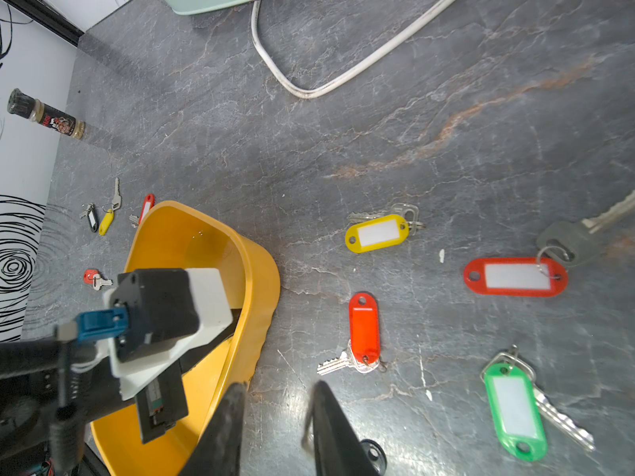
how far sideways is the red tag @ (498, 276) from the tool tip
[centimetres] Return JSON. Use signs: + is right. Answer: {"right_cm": 13.9}
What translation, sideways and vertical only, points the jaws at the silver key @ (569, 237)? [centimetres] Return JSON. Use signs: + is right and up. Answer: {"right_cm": 16.9, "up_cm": 1.8}
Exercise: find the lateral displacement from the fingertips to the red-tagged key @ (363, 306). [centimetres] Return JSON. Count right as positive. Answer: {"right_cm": 6.6}
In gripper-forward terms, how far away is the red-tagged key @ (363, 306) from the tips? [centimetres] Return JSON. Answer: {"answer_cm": 10.4}
